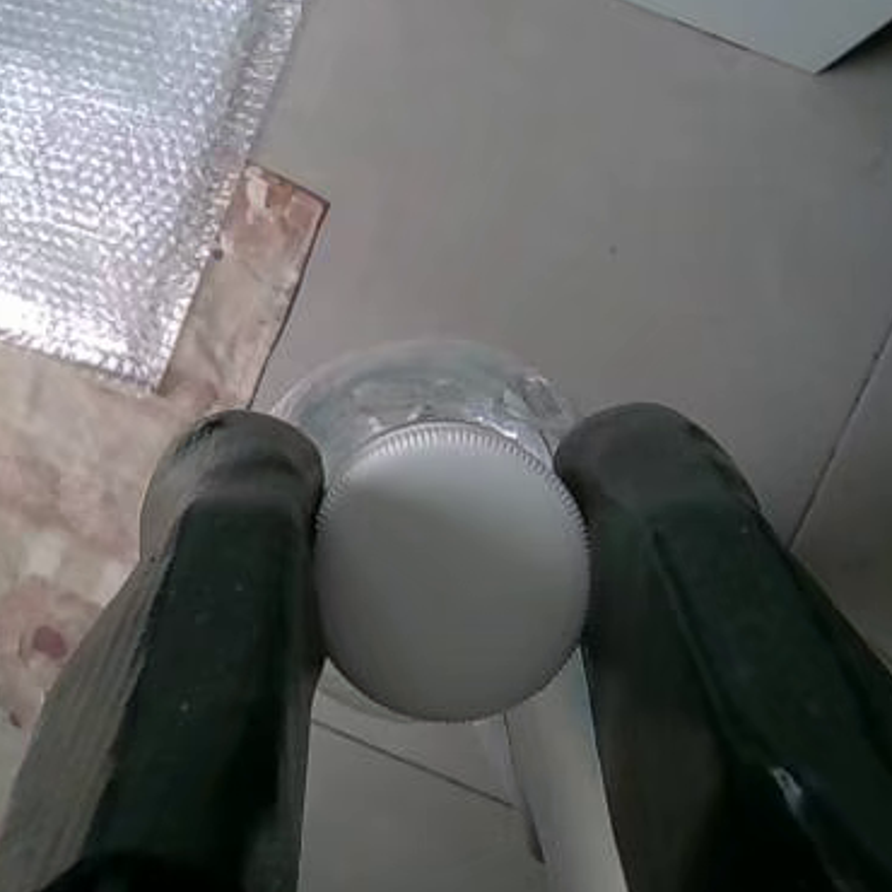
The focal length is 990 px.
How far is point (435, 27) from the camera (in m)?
0.598
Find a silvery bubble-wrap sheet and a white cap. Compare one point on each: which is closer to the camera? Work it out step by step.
Silvery bubble-wrap sheet: at (13, 68), depth ≈ 60.4 cm
White cap: at (452, 543), depth ≈ 8.7 cm
Compare the depths: 8.7 < 60.4
Answer: white cap
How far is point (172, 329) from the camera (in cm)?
62.5
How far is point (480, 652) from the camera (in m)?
0.088
